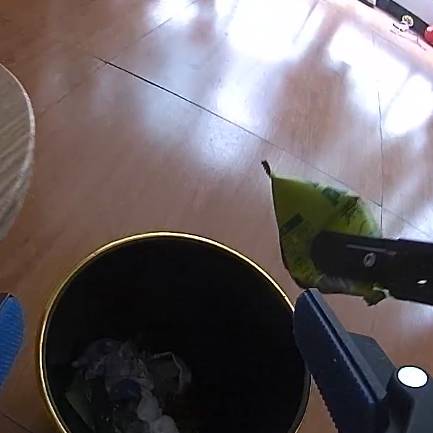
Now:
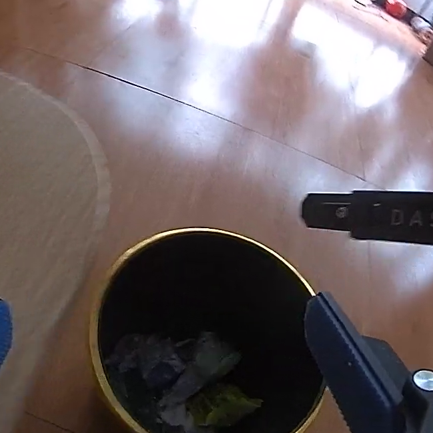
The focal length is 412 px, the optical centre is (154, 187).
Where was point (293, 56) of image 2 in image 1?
[324, 74]
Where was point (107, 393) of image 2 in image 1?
[49, 401]
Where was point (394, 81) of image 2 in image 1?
[426, 111]
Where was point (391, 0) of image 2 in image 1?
[430, 28]
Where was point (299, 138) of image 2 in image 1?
[318, 156]
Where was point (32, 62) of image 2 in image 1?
[53, 51]
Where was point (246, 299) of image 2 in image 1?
[230, 318]
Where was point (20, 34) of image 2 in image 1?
[45, 23]
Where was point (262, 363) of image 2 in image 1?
[240, 389]
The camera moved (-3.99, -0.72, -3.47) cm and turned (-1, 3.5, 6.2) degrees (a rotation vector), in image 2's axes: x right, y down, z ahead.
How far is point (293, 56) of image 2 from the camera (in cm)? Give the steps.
In image 1: (324, 74)
Lens distortion: too large to triangulate
Depth by eye ≈ 143.9 cm
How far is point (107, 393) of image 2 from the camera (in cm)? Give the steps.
In image 1: (49, 401)
Lens distortion: too large to triangulate
Depth by eye ≈ 30.3 cm
